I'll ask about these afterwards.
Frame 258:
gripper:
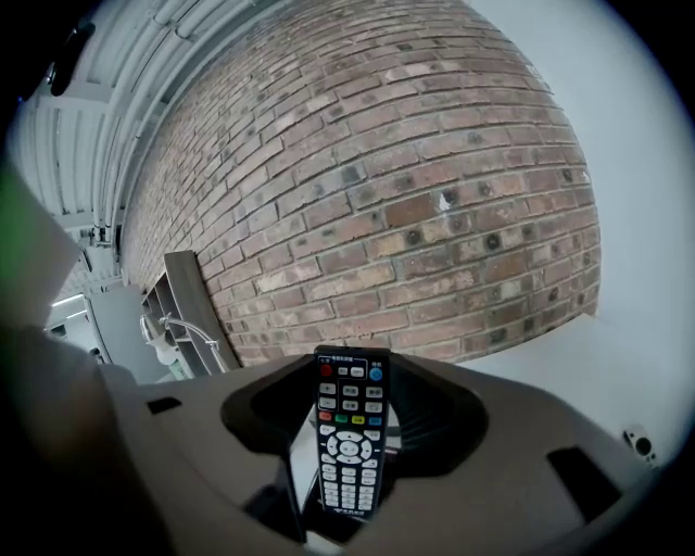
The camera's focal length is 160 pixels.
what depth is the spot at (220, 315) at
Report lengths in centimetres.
56.5 cm.
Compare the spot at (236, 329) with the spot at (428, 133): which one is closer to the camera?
The spot at (428, 133).
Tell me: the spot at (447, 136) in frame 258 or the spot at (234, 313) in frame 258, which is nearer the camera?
The spot at (447, 136) in frame 258.
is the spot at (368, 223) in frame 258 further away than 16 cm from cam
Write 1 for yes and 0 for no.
1
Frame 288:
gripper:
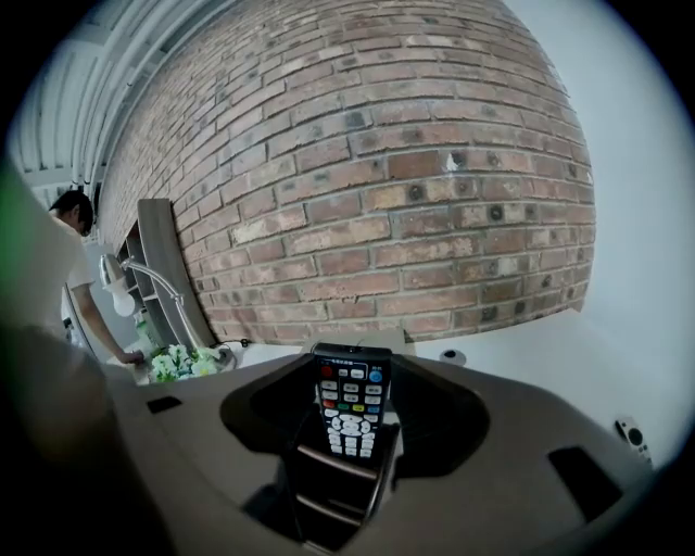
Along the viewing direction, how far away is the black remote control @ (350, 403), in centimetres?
9.6 cm.
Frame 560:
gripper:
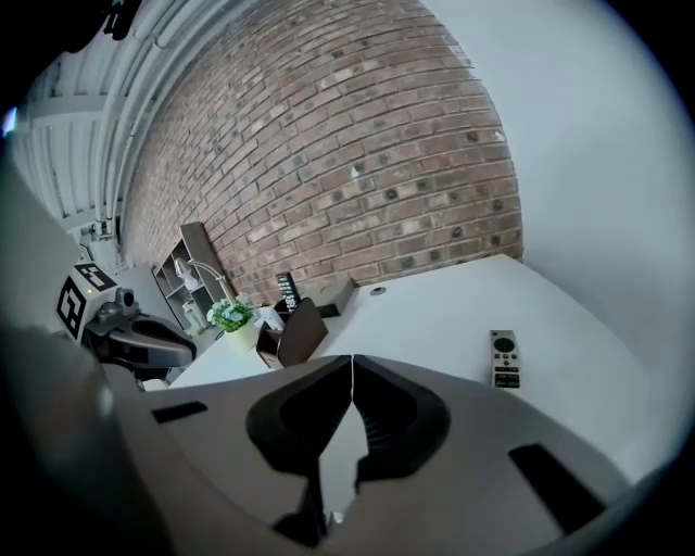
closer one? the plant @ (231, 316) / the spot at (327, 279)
The plant @ (231, 316).
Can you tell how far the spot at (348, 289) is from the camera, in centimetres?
59.1 cm.
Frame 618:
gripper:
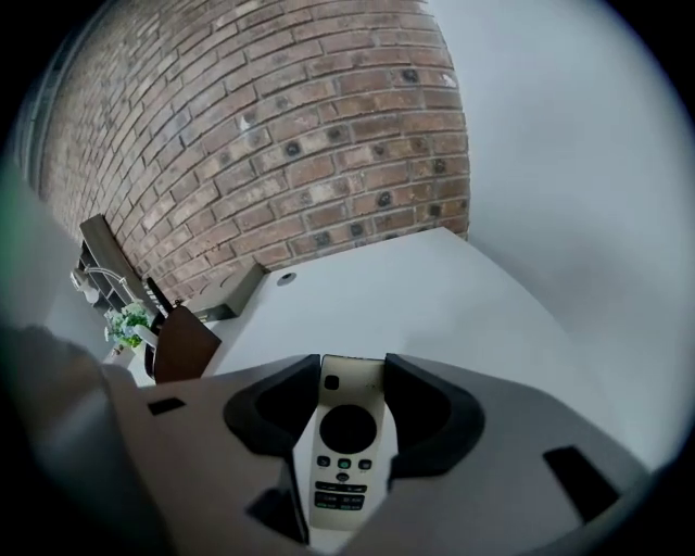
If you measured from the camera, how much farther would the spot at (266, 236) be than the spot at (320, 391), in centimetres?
33.7 cm.
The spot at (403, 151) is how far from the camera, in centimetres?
32.9 cm.
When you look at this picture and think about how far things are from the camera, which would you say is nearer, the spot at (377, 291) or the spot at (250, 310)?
The spot at (377, 291).
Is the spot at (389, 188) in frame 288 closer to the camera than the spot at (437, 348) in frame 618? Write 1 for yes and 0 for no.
0
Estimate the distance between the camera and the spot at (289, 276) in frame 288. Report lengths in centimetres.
39.1 cm.
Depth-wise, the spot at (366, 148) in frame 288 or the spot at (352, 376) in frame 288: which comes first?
The spot at (352, 376) in frame 288.
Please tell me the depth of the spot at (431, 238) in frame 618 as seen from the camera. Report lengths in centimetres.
41.1 cm.
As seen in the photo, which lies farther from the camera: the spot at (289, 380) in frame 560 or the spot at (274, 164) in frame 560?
The spot at (274, 164) in frame 560.
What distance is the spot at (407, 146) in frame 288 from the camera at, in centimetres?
26.1 cm.
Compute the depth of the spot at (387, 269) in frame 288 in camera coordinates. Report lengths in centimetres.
34.5 cm.
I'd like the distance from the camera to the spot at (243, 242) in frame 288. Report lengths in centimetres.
38.7 cm.
